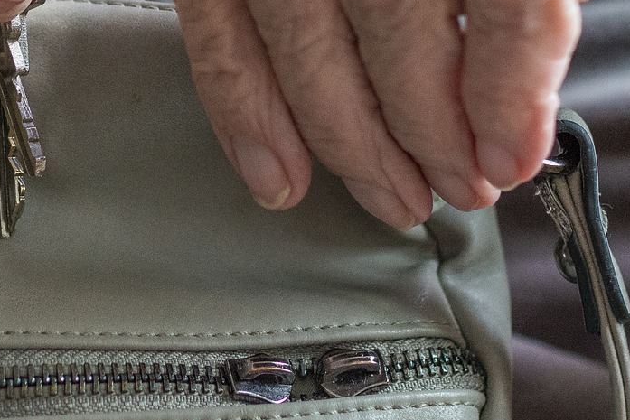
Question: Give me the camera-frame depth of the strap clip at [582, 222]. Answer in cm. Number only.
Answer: 26.0

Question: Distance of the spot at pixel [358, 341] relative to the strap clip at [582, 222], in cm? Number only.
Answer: 4.1

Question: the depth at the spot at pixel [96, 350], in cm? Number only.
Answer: 26.3

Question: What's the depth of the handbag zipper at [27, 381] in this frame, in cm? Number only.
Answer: 26.2

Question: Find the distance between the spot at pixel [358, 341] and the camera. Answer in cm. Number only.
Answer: 26.3

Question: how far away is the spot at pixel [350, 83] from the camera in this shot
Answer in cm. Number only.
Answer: 24.7

